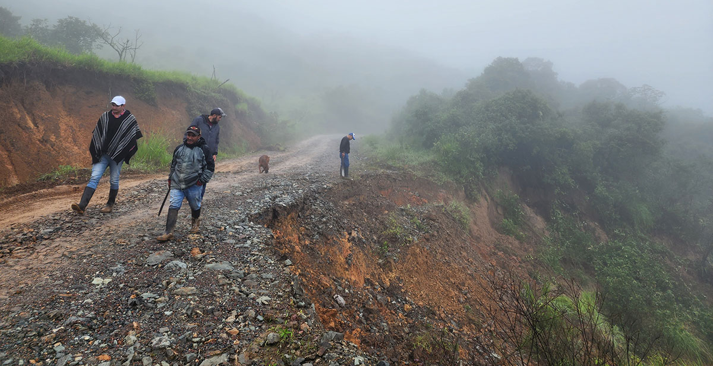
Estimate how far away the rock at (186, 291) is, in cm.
328.9
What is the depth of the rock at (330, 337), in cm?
316.2
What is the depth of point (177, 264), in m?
3.72
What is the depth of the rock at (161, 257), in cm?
384.0
